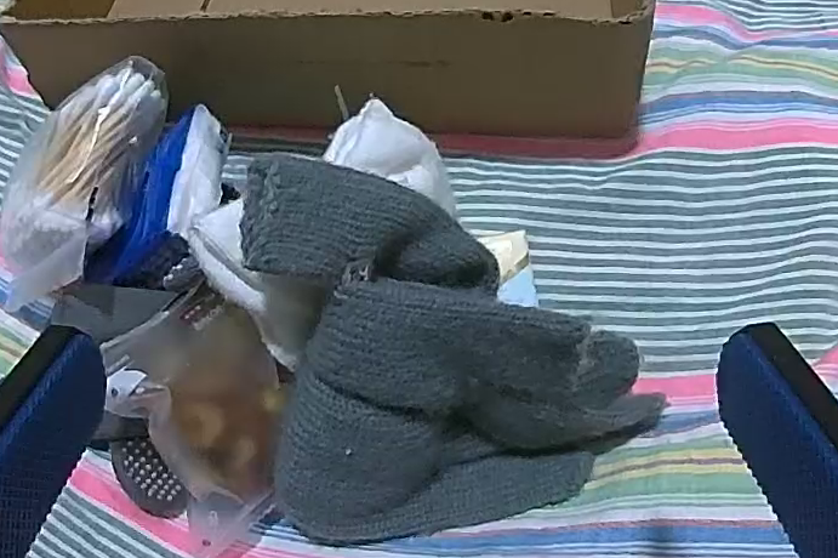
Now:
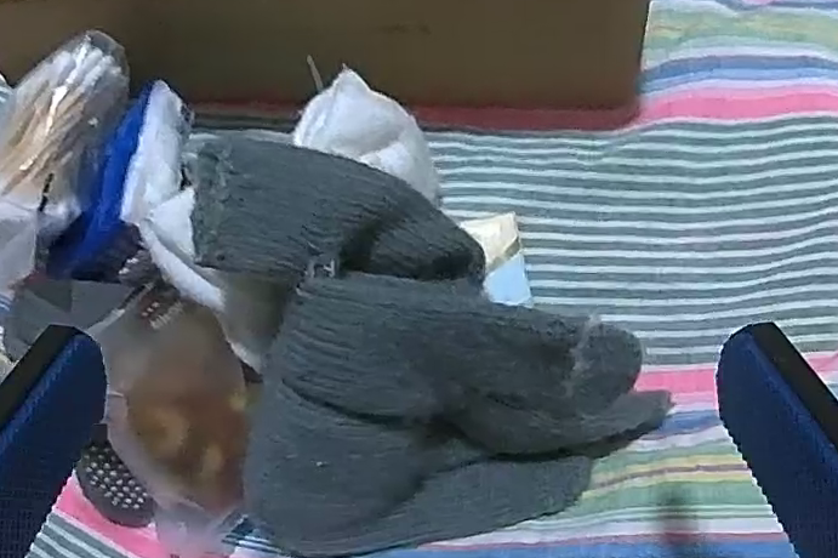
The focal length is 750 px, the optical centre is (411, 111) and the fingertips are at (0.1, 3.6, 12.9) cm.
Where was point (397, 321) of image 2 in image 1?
[423, 321]
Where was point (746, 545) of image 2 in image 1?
[738, 531]
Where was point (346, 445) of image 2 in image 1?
[372, 435]
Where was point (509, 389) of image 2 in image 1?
[521, 384]
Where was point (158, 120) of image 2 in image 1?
[199, 141]
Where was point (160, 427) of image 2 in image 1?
[198, 421]
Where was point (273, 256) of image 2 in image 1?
[314, 261]
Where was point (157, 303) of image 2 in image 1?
[198, 307]
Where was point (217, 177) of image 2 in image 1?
[266, 190]
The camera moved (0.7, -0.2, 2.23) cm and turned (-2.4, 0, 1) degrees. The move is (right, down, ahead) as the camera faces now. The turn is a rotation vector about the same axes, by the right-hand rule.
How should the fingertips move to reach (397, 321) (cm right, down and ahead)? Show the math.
Match in image 1: (423, 321)
Lens distortion: small
Corrected for the turn = (423, 321) rotated by (2.4, 0, -1) degrees = (426, 287)
Disparity in y = 287 − 321 = -34 px
Pixels from centre = 287 − 111 = 176 px
Depth = (focal length × move down − pixels from centre × move ahead) ÷ disparity = (750 × (-0.2) − 176 × 2.23) ÷ (-34) = (-150 − 392.48) ÷ (-34) = -542.48 ÷ (-34) = 16.0 cm
Right of the camera = (x − centre x) × depth ÷ focal length = (397 − 411) × 16.0 ÷ 750 = -0.3 cm
Down from the camera = (y − centre y) × depth ÷ focal length = (321 − 111) × 16.0 ÷ 750 = 4.5 cm
From the fingertips = (right, down, depth) − fingertips = (-0.3, 4.5, 16.0) − (0.1, 3.6, 12.9) = (-0.4, 0.9, 3.1) cm
Between the fingers? no
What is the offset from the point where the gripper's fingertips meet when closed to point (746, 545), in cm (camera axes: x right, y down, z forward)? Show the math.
Match in image 1: (738, 531)
Lens distortion: too large to triangulate
Estimated depth ≈ 14.5 cm
Right of the camera ≈ 8.0 cm
Down from the camera ≈ 10.4 cm
From the fingertips = (right, down, depth) − fingertips = (8.0, 10.4, 14.5) − (0.1, 3.6, 12.9) = (7.9, 6.8, 1.6) cm
Between the fingers? no
